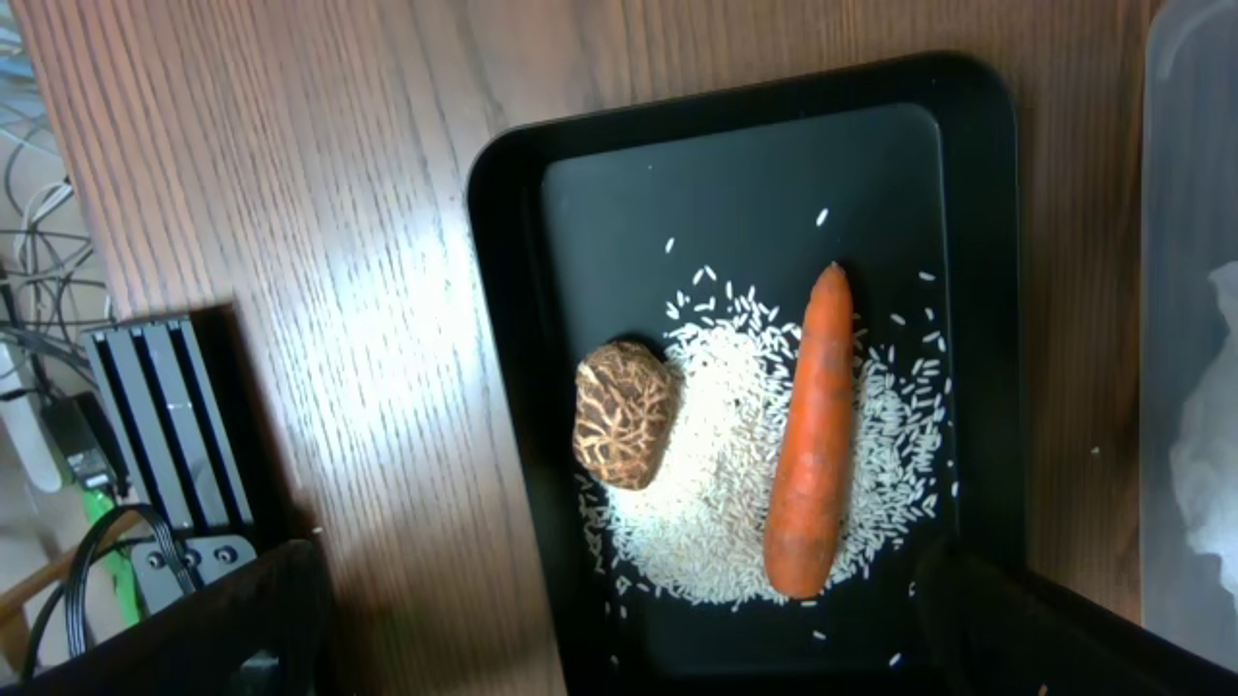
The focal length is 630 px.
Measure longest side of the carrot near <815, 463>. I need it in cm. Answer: Best guess, 12.9 cm.
